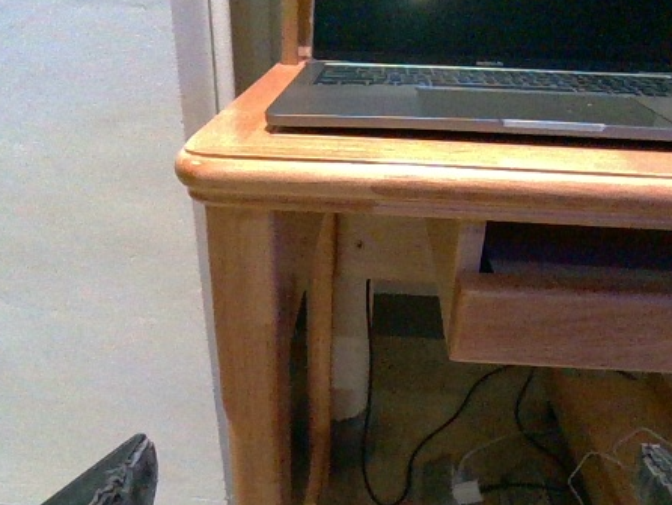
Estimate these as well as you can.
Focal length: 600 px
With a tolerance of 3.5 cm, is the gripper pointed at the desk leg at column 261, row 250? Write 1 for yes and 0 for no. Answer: 0
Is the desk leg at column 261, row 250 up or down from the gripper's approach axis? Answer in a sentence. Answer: It's down in the gripper's frame.
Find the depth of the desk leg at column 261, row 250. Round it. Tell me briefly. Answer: Roughly 32 cm.
